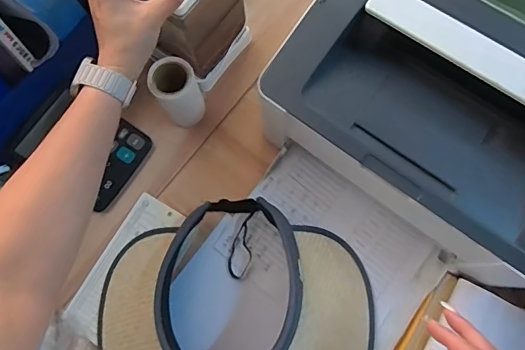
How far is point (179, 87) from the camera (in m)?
0.544
